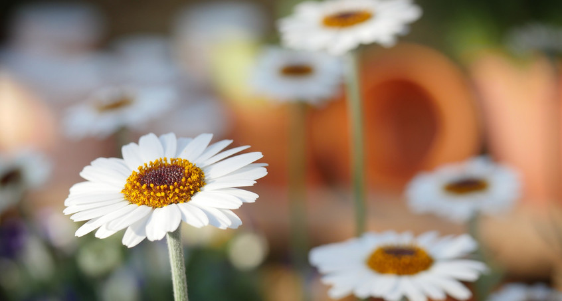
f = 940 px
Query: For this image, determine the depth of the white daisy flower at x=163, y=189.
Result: 24.1 cm
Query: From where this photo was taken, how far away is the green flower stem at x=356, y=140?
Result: 34.3 cm
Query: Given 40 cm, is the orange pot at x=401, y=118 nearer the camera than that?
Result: no
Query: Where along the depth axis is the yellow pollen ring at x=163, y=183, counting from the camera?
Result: 24.4 cm
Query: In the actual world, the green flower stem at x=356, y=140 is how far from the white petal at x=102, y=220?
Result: 13.7 cm
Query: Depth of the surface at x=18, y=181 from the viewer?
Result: 40.7 cm
